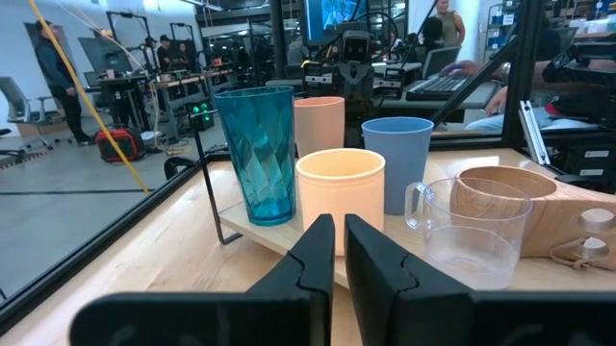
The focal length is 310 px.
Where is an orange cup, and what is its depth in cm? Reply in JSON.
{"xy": [358, 192], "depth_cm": 27.2}
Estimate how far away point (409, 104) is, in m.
0.965
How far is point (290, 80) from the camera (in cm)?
118.9
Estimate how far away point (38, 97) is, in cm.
442.3
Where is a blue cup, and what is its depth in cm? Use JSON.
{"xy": [397, 135], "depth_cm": 32.9}
